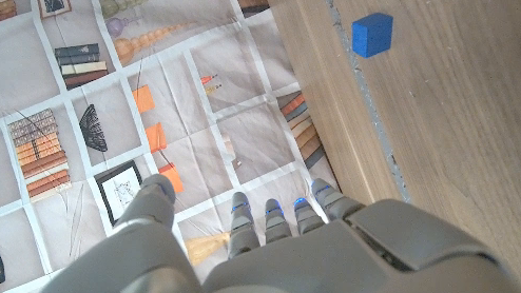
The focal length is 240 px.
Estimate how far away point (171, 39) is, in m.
0.56
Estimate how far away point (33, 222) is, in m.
0.53
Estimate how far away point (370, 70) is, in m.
0.26
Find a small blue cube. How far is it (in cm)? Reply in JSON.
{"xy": [372, 28], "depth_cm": 20.7}
